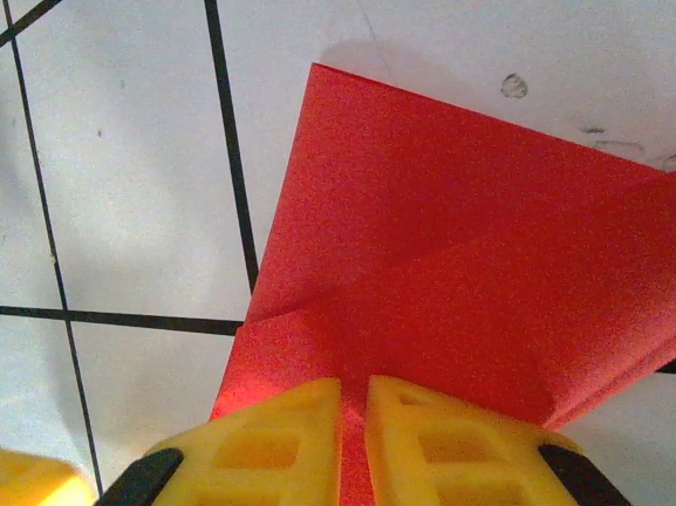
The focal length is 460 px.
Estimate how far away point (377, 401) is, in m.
0.079
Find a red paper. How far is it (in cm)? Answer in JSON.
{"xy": [516, 271], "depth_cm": 6.8}
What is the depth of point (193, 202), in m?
0.116
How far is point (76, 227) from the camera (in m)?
0.152
